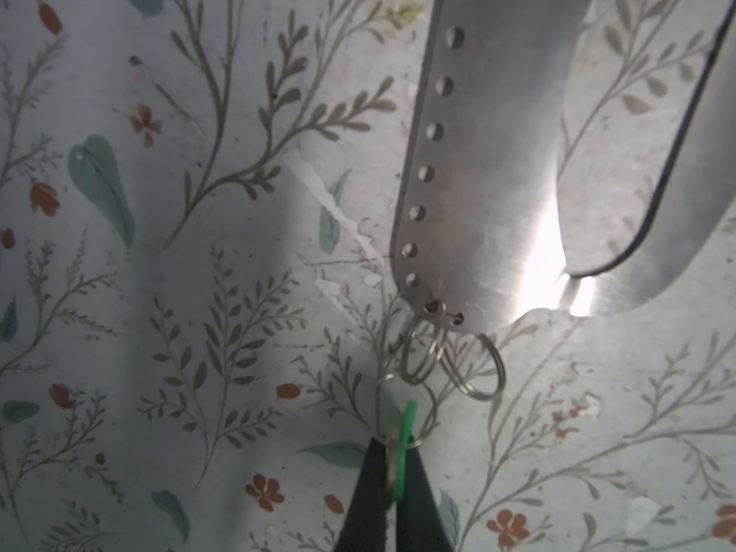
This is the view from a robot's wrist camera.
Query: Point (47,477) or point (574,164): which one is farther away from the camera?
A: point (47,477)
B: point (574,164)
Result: A
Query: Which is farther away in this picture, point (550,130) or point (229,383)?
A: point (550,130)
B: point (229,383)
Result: B
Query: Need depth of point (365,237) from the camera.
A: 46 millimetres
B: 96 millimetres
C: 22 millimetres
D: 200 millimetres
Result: B
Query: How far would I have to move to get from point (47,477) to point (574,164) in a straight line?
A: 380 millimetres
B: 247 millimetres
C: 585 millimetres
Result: B
